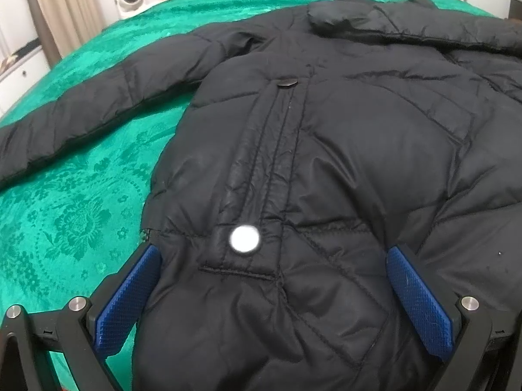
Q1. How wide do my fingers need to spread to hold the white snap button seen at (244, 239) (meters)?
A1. 0.013 m.

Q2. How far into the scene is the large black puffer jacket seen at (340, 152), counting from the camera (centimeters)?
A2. 12.2 cm.

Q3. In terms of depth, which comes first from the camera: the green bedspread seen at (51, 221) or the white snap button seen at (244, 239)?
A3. The white snap button.

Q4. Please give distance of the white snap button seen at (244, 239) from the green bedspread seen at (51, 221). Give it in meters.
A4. 0.168 m.

